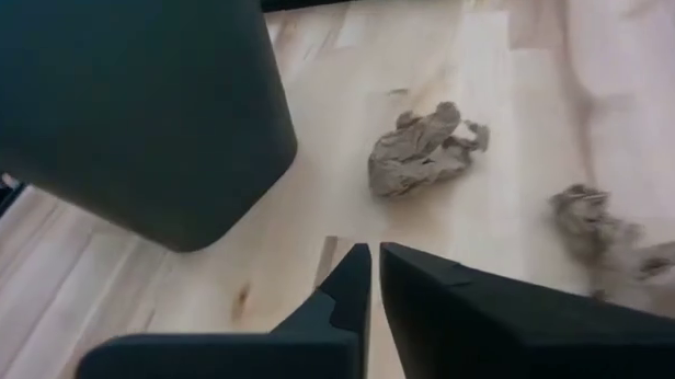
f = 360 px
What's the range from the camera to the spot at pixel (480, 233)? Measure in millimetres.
235 mm.
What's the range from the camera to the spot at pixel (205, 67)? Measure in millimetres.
199 mm.
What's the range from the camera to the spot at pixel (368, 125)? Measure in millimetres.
320 mm.
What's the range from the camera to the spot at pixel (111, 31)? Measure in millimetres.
153 mm.
